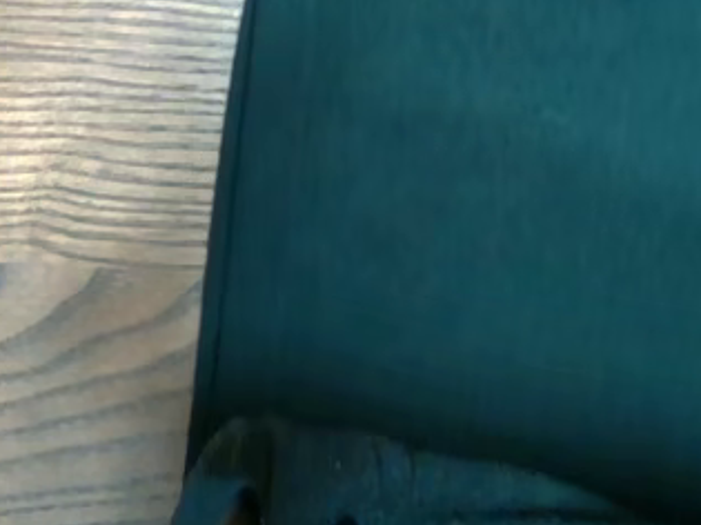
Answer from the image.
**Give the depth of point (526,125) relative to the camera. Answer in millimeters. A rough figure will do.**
208

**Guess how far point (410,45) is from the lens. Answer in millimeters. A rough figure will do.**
206

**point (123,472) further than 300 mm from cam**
No.

